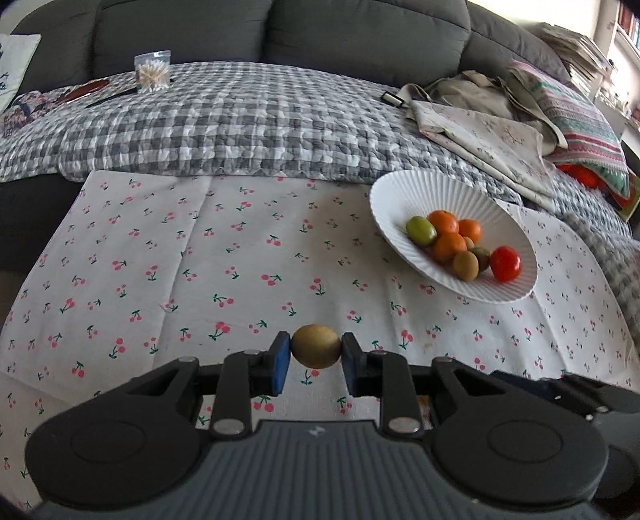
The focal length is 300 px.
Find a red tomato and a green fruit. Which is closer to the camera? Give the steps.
Red tomato: pixel (505, 259), depth ~ 25.5 cm
Green fruit: pixel (421, 230), depth ~ 28.5 cm
Depths: 25.5 < 28.5
Closer to the camera: red tomato
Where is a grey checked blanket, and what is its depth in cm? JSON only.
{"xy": [232, 118], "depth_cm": 34.9}
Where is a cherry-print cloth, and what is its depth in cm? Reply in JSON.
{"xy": [156, 269], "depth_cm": 24.9}
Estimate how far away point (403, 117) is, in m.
0.470
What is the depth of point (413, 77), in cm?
67.2
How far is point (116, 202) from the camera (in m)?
0.301
